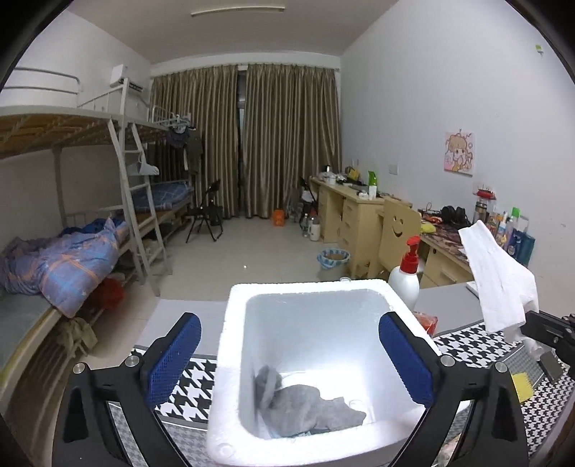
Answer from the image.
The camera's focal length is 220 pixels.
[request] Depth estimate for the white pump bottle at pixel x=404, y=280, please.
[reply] About 286 mm
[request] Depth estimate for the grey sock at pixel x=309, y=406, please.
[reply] About 212 mm
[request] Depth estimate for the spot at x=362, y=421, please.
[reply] About 189 mm
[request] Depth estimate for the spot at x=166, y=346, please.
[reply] About 76 mm
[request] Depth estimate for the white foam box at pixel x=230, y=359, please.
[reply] About 139 mm
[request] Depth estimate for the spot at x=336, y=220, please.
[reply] About 2531 mm
